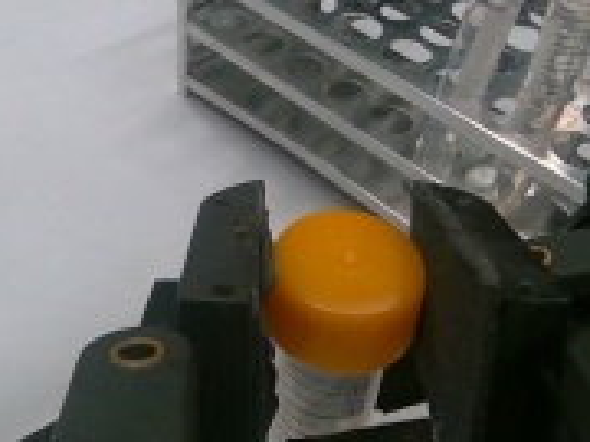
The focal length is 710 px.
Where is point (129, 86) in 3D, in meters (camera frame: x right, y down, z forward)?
(-0.082, -0.066, 0.351)

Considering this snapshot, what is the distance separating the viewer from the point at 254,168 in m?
0.32

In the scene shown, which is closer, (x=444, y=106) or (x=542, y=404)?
(x=542, y=404)

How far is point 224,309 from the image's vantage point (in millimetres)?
75

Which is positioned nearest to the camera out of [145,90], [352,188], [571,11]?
[571,11]

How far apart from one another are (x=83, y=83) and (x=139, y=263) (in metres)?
0.12

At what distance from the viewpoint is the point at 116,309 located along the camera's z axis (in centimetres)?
25.9

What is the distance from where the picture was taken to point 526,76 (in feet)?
0.86

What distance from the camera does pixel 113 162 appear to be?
31.3cm

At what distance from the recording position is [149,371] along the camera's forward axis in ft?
0.23

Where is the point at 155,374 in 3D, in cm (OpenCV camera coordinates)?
(-1.4, 1.5, 6.8)

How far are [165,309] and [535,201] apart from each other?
0.18 metres

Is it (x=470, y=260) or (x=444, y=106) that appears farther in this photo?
(x=444, y=106)

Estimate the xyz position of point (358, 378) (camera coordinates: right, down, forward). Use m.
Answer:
(0.009, 0.022, 0.100)

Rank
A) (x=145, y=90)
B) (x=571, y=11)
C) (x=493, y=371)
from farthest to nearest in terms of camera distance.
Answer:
(x=145, y=90)
(x=571, y=11)
(x=493, y=371)

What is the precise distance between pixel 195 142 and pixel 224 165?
0.066ft

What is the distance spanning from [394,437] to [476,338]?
0.03m

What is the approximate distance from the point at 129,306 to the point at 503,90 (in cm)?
15.6

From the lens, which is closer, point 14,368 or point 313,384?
point 313,384

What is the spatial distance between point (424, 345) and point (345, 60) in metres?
0.19

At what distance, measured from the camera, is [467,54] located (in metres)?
0.24

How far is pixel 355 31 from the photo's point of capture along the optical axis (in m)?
0.28

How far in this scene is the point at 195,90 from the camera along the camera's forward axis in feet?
1.12
